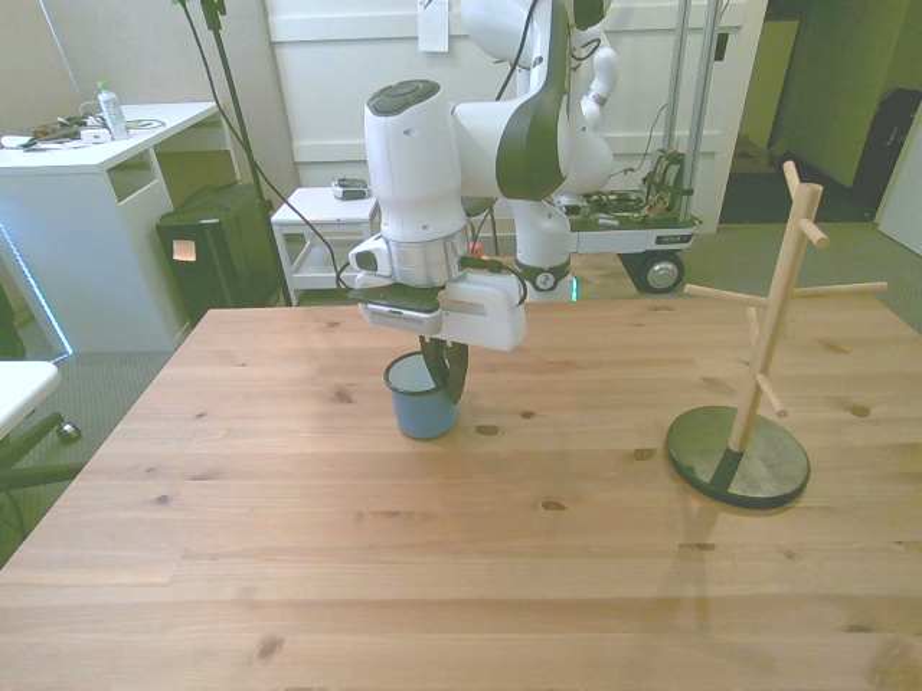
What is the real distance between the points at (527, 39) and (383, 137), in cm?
25.2
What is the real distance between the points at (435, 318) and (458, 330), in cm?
2.9
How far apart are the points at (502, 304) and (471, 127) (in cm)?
17.6
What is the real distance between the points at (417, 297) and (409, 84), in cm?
21.1
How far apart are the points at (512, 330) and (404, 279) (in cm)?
12.1
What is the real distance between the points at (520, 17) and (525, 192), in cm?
21.7
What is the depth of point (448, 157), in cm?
50.6
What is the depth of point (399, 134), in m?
0.482
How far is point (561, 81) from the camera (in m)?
0.565
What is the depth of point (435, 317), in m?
0.606
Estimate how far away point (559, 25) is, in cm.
59.3
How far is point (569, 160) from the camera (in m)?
0.558
